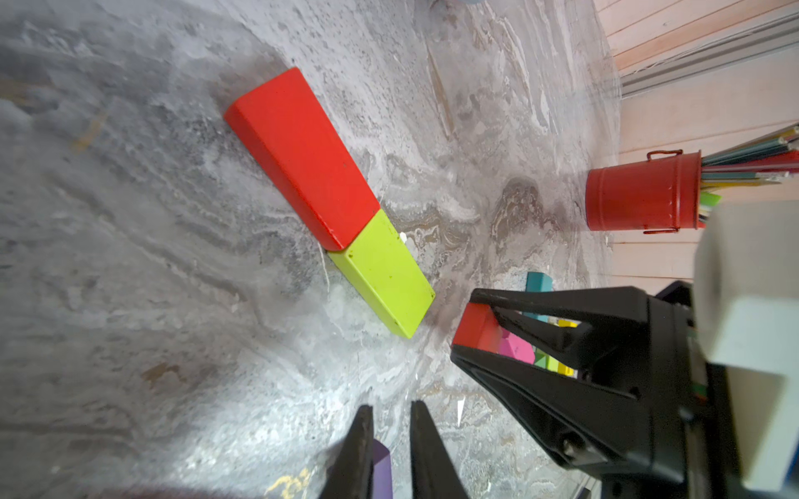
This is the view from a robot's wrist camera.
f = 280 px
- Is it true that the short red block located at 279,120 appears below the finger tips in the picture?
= no
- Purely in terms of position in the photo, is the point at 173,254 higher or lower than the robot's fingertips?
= higher
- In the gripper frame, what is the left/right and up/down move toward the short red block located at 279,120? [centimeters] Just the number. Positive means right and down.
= [-3.9, -8.3]
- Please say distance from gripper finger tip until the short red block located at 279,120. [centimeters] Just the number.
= 10.2
